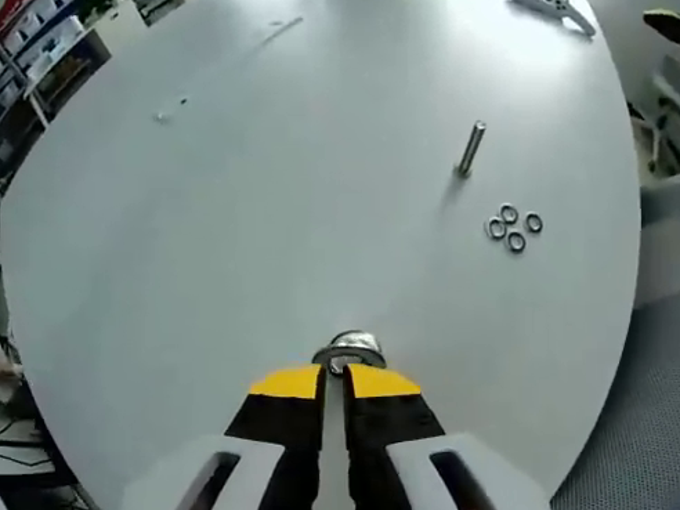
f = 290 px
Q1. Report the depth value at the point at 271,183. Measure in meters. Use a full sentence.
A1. From the viewpoint of this photo, the point at 271,183 is 0.261 meters away.

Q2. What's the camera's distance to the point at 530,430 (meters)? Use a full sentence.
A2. Along the camera's viewing axis, the point at 530,430 is 0.162 meters out.

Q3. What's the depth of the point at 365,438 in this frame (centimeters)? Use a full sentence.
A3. Relative to the camera, the point at 365,438 sits at a depth of 6.5 centimeters.

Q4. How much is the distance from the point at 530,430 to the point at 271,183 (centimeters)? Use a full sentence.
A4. Measured in 3D, the distance from the point at 530,430 to the point at 271,183 is 31.3 centimeters.

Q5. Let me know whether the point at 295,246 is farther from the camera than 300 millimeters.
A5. No.

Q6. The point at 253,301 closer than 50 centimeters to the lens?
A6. Yes.

